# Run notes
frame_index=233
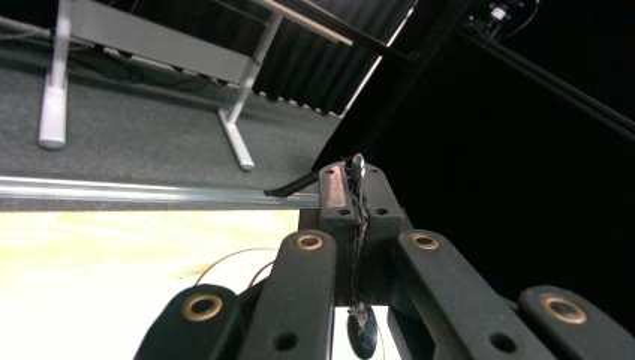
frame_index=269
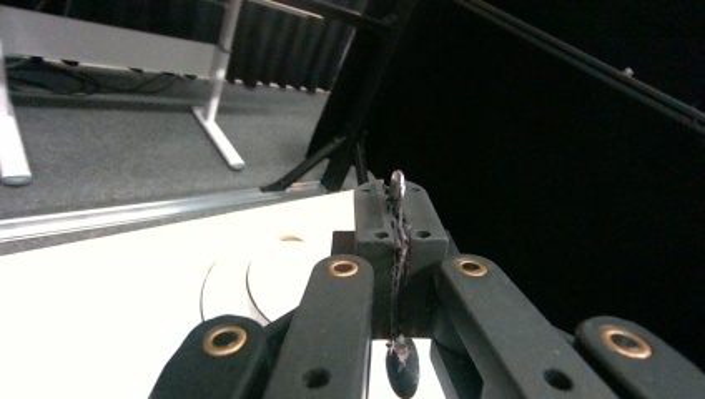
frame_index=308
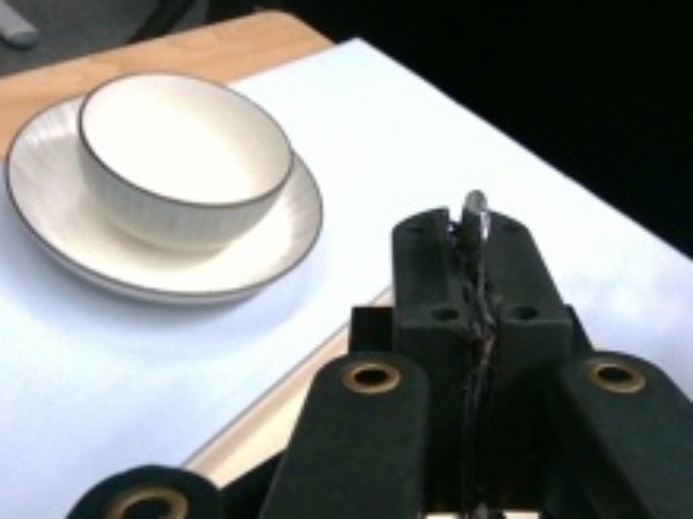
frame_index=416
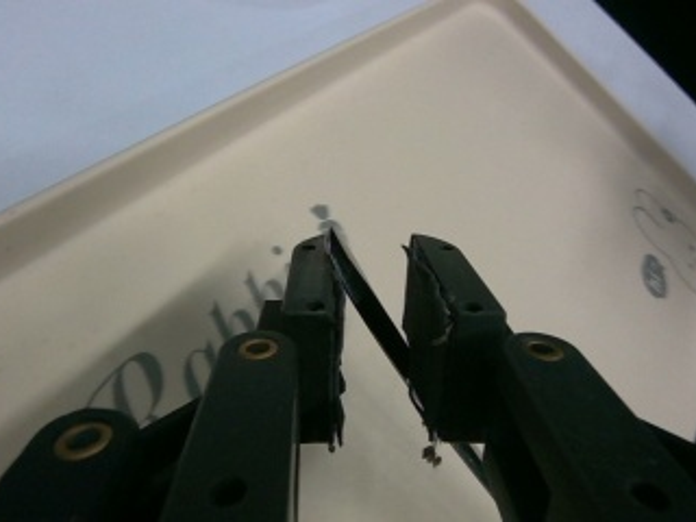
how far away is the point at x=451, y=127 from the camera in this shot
217 millimetres
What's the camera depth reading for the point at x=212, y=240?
125 millimetres
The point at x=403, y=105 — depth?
204 millimetres
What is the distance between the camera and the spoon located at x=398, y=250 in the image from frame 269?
80 millimetres
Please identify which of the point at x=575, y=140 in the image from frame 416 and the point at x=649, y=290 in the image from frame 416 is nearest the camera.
the point at x=649, y=290 in the image from frame 416
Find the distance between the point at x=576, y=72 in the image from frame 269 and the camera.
1028 millimetres
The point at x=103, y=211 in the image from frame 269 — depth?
1144 millimetres
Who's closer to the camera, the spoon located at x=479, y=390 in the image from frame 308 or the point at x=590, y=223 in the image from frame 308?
the spoon located at x=479, y=390 in the image from frame 308
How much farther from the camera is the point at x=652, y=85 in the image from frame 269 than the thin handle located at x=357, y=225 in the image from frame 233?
860 millimetres
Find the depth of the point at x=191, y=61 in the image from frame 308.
608 millimetres
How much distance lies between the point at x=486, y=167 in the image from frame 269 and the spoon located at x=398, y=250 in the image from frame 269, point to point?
1228 millimetres
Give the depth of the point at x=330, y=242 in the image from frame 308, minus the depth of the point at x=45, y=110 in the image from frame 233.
-714 millimetres
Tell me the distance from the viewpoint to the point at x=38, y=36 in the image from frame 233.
1516 millimetres
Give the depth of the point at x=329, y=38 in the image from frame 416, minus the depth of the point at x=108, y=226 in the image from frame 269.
-923 millimetres
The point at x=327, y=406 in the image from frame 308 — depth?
69 millimetres
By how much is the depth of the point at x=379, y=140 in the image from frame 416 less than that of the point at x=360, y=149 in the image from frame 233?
1277 millimetres
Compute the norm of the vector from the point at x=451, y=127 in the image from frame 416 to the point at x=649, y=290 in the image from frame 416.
130 millimetres
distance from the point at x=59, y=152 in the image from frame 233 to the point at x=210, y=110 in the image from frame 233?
852 millimetres
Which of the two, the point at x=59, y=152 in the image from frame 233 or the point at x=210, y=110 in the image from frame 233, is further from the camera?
the point at x=210, y=110 in the image from frame 233
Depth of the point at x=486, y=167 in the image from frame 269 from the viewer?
1219 millimetres
